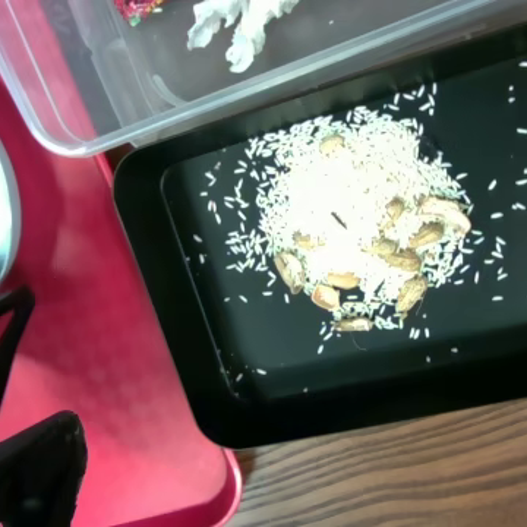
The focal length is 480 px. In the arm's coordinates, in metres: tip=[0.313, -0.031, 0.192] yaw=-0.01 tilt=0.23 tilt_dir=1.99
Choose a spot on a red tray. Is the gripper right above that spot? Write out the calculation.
Red tray: pixel (92, 368)
Where the gripper would land: (346, 252)
Offset right in the picture ≈ -0.175 m
Offset up in the picture ≈ -0.090 m
Picture right, in the arm's axes = (cos(yaw), sin(yaw)) = (cos(-0.01), sin(-0.01)) = (1.000, -0.010)
Picture up, in the arm's axes = (-sin(yaw), cos(yaw)) = (0.010, 1.000)
Move = offset right × picture right + offset up × picture up = -0.175 × (1.000, -0.010) + (-0.090) × (0.010, 1.000) = (-0.176, -0.088) m
New position = tip + move = (0.313, -0.031) + (-0.176, -0.088) = (0.137, -0.119) m
Distance to move = √((-0.176)² + (-0.088)²) = 0.197 m
Lined up (within 0.02 m)? 0.197 ≥ 0.02, so no
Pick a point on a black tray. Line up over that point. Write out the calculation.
Black tray: pixel (513, 349)
Where the gripper would land: (346, 252)
Offset right in the picture ≈ 0.103 m
Offset up in the picture ≈ -0.057 m
Picture right, in the arm's axes = (cos(yaw), sin(yaw)) = (cos(-0.01), sin(-0.01)) = (1.000, -0.010)
Picture up, in the arm's axes = (-sin(yaw), cos(yaw)) = (0.010, 1.000)
Move = offset right × picture right + offset up × picture up = 0.103 × (1.000, -0.010) + (-0.057) × (0.010, 1.000) = (0.102, -0.058) m
New position = tip + move = (0.313, -0.031) + (0.102, -0.058) = (0.415, -0.089) m
Distance to move = √(0.102² + (-0.058)²) = 0.117 m
Lined up before moving (within 0.02 m)? 0.117 ≥ 0.02, so no
